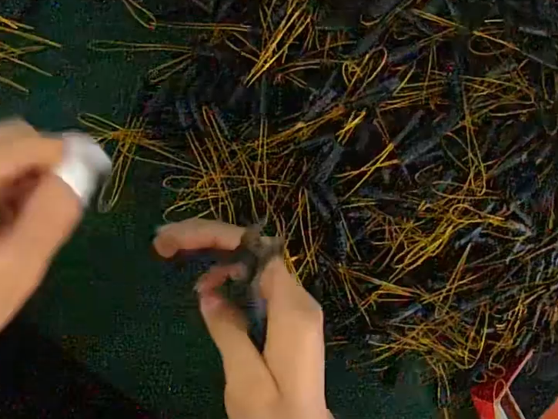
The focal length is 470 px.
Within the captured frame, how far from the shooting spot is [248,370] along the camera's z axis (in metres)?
0.22

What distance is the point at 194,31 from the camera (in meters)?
0.35

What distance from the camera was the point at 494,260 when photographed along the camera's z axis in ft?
1.20

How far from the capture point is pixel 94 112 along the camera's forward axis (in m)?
0.32

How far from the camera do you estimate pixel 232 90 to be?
13.87 inches

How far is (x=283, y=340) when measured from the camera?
0.22 m

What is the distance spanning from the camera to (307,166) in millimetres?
342

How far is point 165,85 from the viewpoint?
0.34 m
